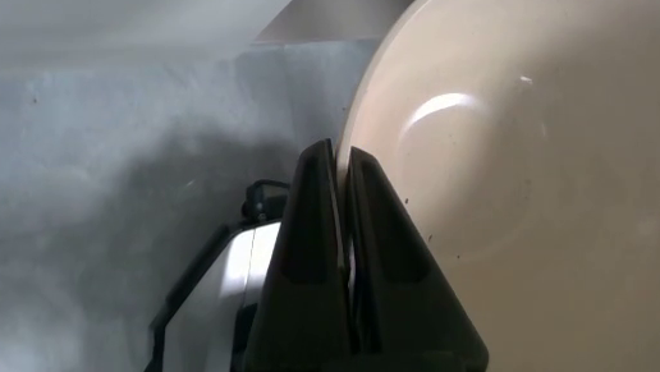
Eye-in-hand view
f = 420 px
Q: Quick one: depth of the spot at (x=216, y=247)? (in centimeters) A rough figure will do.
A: 53
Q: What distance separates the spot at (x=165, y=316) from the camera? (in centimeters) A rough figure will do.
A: 52
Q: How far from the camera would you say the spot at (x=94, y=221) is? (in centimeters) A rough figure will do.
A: 65
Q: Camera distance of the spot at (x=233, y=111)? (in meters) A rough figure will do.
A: 0.74
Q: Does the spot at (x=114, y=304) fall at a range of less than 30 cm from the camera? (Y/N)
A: N.
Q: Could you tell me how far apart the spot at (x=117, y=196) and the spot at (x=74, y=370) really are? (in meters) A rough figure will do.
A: 0.30
